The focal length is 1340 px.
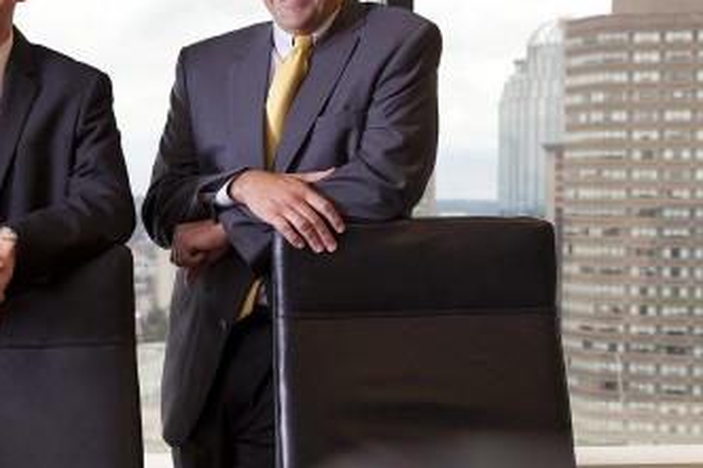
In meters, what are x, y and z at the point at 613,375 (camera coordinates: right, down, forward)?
(0.92, 0.50, 4.75)

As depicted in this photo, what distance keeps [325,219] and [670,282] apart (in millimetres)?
2474

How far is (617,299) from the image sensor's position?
15.5 ft

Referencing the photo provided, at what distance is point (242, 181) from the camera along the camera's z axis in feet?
9.13

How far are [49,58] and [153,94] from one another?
1.70 meters

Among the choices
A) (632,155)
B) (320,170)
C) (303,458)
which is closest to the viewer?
(303,458)

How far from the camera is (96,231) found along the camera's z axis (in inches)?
97.6

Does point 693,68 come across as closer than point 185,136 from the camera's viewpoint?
No

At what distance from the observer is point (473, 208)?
459 cm

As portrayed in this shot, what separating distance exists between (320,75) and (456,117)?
5.56 ft

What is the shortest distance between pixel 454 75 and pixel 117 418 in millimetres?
2614

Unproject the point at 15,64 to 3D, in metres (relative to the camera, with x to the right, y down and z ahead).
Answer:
(-0.66, -0.33, 2.64)

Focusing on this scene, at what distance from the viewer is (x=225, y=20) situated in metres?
4.42

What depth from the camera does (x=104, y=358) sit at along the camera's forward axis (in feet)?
7.36

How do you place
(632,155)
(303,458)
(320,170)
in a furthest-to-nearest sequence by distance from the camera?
(632,155)
(320,170)
(303,458)

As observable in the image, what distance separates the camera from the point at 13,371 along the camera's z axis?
2.22 m

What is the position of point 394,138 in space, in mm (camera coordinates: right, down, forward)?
(90, -199, 2800)

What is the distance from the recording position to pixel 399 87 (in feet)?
9.46

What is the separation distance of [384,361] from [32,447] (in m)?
0.62

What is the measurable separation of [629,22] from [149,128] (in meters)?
1.70

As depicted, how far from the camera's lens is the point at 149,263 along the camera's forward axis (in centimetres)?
443

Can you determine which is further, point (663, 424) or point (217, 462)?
point (663, 424)

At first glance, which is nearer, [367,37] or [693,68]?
[367,37]
